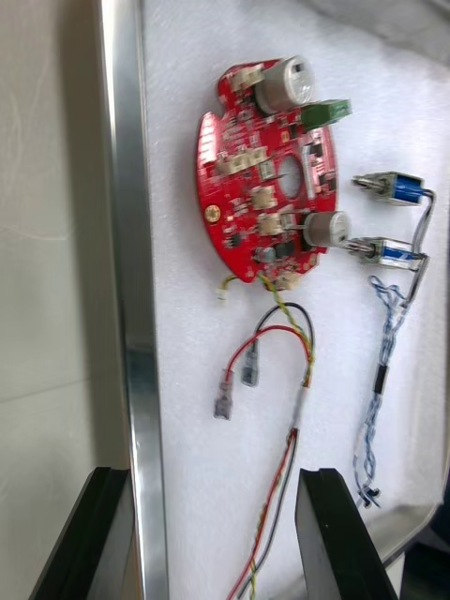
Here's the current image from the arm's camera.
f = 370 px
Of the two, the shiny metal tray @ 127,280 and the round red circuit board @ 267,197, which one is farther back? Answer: The round red circuit board
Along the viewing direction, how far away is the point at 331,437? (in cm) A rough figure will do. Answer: 24 cm
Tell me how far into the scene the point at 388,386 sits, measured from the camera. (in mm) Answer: 276 mm
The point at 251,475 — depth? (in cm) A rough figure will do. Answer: 21 cm
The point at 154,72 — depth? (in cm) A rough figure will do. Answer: 13 cm
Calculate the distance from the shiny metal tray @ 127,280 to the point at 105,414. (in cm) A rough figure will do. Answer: 6 cm
